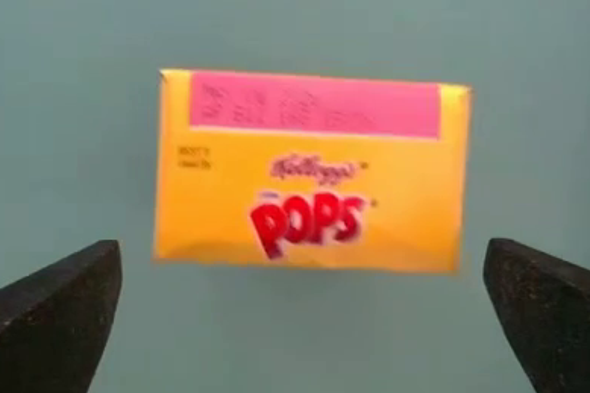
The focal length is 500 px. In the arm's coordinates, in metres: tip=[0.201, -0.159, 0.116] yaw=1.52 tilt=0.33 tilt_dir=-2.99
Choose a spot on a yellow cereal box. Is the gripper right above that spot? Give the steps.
Yellow cereal box: at (310, 170)
Going straight down, the gripper lands at: (318, 266)
Gap right in the image ~ -0.002 m
Gap up in the image ~ 0.022 m
Image right, in the arm's axes = (cos(yaw), sin(yaw)) = (cos(1.52), sin(1.52)) = (0.051, 0.999)
Image up, in the arm's axes = (-sin(yaw), cos(yaw)) = (-0.999, 0.051)
Move = gap right * image right + gap up * image up = -0.002 * (0.051, 0.999) + 0.022 * (-0.999, 0.051) = (-0.022, -0.001) m
Target = tip + move = (0.201, -0.159) + (-0.022, -0.001) = (0.179, -0.160) m
Distance to move = sqrt((-0.022)**2 + (-0.001)**2) = 0.022 m
Lined up (within 0.02 m)? 0.022 >= 0.02, so no
